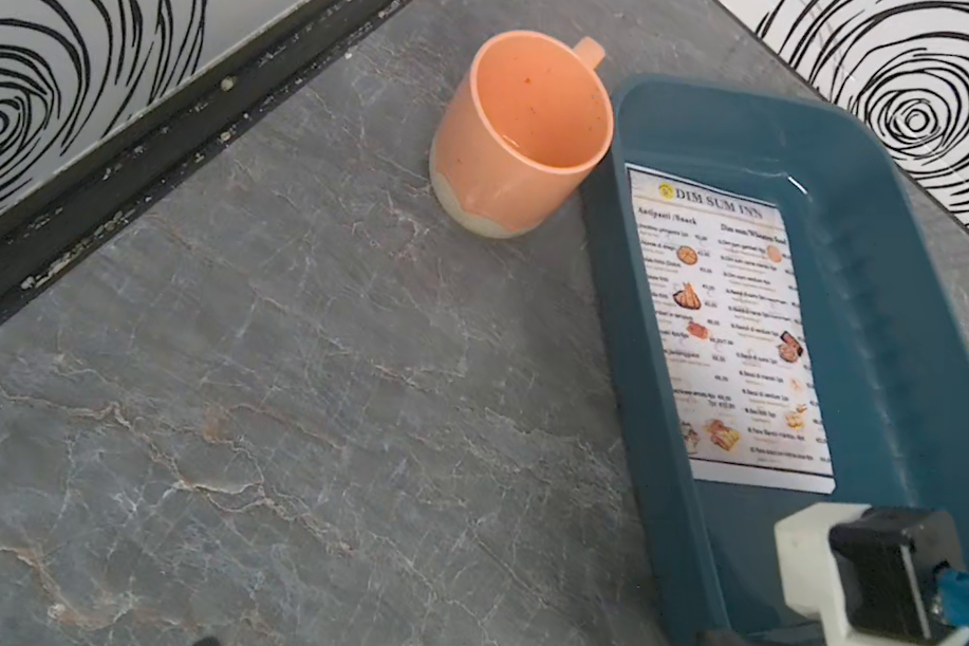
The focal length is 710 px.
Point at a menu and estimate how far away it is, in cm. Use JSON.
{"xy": [712, 238], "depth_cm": 52.3}
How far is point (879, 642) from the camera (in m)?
0.22
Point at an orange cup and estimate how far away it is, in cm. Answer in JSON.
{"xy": [550, 137], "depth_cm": 45.6}
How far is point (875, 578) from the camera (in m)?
0.22
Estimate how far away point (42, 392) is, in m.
0.34
